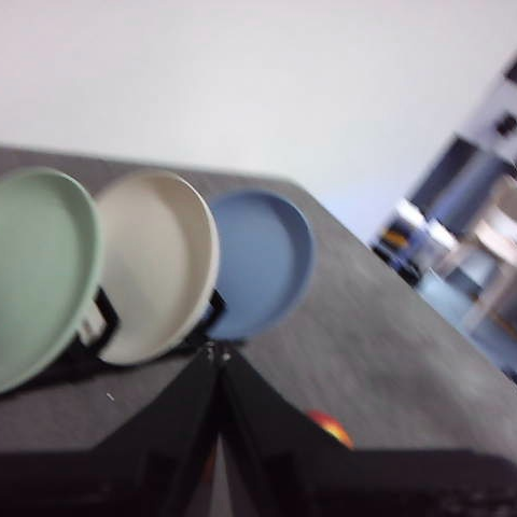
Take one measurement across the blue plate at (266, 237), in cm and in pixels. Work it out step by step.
Physical size ≈ 17.7 cm
Edge pixels: (261, 330), (263, 190)
Size in the image = √((263 - 261)² + (330 - 190)²) = 140 px
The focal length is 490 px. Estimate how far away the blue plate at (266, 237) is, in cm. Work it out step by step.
Depth = focal length × physical size / size in the image = 490 × 17.7 / 140 = 62.0 cm
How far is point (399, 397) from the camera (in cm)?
70.1
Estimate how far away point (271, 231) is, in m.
0.61
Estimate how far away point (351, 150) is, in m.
1.28
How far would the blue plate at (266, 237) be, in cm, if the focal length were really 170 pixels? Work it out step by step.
Depth = focal length × physical size / size in the image = 170 × 17.7 / 140 = 21.5 cm
